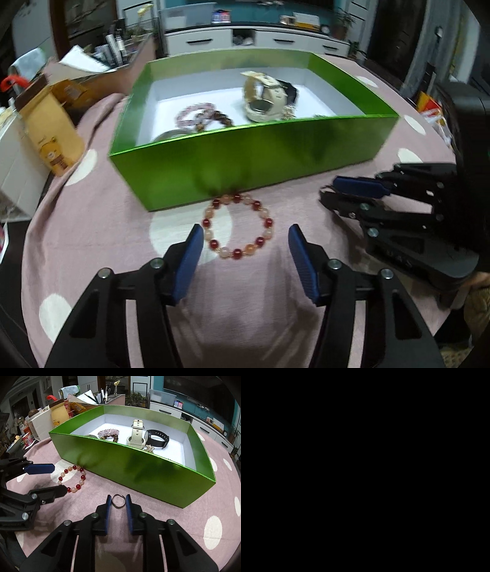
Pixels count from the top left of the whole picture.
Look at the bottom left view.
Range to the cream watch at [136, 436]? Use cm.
Approximately 16.0cm
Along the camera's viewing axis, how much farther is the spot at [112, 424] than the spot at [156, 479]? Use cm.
Approximately 19.0cm
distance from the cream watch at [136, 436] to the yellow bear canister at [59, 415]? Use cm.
Approximately 29.4cm
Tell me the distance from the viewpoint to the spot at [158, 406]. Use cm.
Approximately 124.3cm
